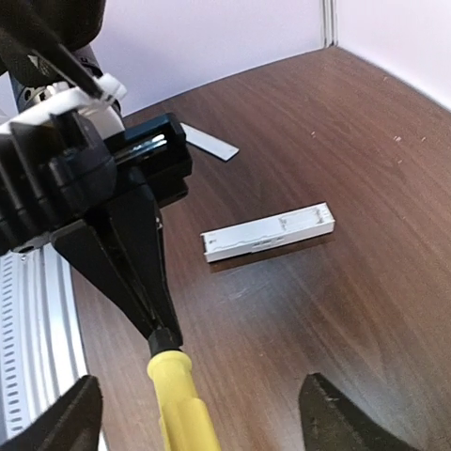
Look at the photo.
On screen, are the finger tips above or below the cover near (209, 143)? Below
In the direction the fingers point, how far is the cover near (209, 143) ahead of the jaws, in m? 0.447m
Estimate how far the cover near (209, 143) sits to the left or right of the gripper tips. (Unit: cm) Right by 1.9cm
